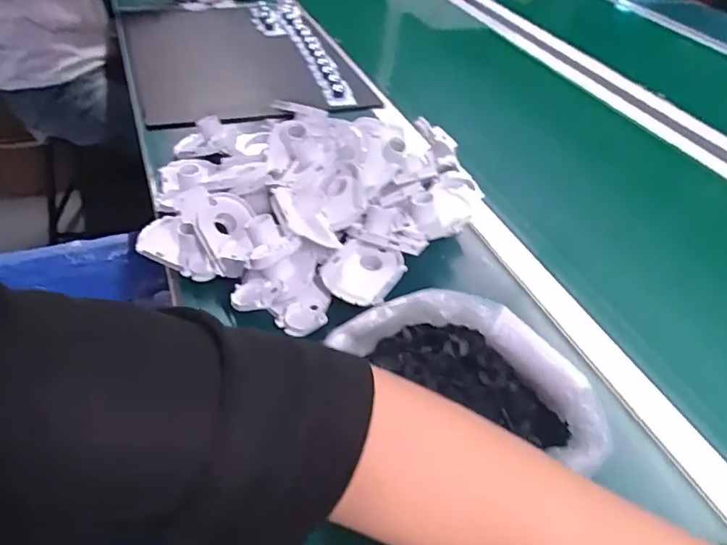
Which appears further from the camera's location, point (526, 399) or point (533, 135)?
point (533, 135)

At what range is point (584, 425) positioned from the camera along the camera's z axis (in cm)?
37.4

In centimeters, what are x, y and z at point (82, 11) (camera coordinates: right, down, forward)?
(-54.4, -50.7, 102.9)

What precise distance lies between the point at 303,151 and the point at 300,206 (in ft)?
0.33

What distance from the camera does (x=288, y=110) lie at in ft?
2.32

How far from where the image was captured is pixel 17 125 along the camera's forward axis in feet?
4.47

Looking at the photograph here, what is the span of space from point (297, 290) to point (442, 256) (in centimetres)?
17.3

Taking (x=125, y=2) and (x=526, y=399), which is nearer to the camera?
(x=526, y=399)

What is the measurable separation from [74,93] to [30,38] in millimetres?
124

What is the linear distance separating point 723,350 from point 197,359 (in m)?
1.72

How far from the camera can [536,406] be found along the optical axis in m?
0.40

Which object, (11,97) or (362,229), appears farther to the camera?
(11,97)

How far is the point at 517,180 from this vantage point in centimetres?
168.8

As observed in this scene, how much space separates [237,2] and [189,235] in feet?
2.40

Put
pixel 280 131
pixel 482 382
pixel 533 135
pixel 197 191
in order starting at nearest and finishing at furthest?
pixel 482 382
pixel 197 191
pixel 280 131
pixel 533 135

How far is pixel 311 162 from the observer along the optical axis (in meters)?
0.59

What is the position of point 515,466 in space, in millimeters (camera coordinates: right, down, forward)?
(68, 86, 237)

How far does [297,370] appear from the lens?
0.23m

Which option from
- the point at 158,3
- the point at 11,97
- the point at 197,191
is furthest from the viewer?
the point at 11,97

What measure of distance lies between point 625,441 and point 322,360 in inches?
13.61

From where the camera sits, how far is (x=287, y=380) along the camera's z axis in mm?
234

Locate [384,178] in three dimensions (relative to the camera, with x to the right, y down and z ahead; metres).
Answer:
(0.024, -0.105, 0.595)

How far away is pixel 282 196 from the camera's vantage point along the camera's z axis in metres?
0.53
